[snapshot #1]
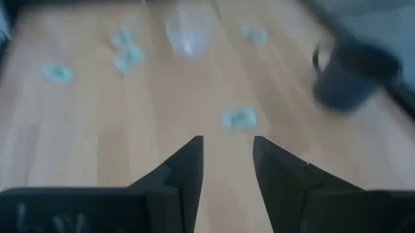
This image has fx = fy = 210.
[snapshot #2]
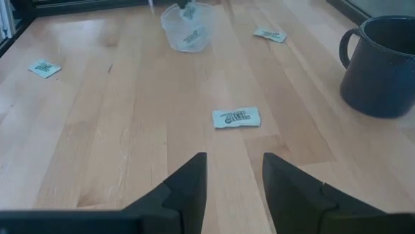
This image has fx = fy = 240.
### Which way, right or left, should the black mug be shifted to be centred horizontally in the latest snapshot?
left

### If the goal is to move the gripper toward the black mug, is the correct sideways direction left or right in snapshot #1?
right

